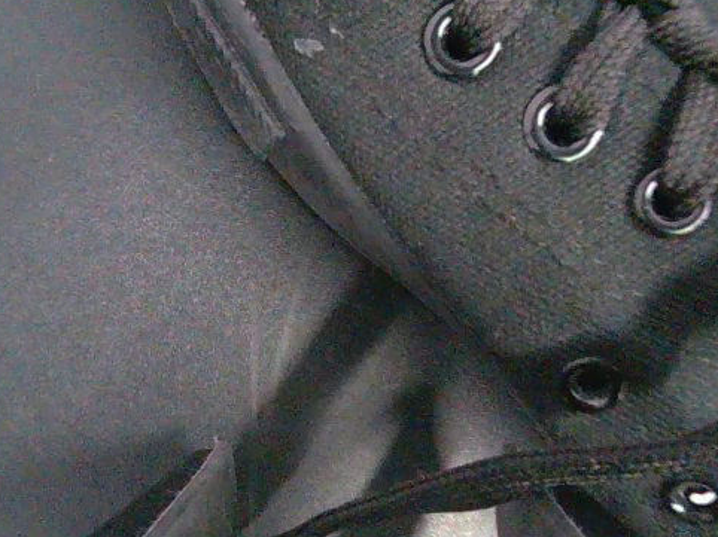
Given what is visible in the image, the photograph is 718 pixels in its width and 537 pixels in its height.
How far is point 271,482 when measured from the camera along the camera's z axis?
0.336 feet

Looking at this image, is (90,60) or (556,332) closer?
(556,332)

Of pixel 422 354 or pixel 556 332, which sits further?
pixel 422 354

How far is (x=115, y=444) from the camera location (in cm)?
9.7

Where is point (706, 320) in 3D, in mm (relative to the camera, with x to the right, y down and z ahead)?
(43, 7, 72)

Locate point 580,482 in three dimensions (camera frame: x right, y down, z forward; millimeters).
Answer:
(28, 28, 74)

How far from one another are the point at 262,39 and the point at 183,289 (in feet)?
0.149

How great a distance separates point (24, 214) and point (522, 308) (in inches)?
3.18

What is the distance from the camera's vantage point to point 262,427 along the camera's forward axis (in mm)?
103

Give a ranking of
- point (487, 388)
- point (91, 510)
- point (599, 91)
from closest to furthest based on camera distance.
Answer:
point (599, 91) → point (91, 510) → point (487, 388)

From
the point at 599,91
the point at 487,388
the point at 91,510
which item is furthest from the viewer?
the point at 487,388

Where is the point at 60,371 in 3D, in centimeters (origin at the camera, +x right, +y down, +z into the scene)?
(-4.9, 1.7, 9.6)

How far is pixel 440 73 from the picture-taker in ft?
0.242

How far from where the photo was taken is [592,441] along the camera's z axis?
7.9cm

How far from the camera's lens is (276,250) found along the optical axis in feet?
0.352

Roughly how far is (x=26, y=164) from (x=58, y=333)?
2.9 cm

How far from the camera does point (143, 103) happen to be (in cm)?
10.4

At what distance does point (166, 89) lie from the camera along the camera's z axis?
0.346 ft

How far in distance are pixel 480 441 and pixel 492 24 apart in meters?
0.076

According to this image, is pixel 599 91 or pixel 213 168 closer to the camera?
pixel 599 91

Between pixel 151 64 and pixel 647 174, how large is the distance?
84 millimetres

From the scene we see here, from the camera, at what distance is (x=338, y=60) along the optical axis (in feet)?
0.247

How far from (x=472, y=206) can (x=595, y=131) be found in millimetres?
17
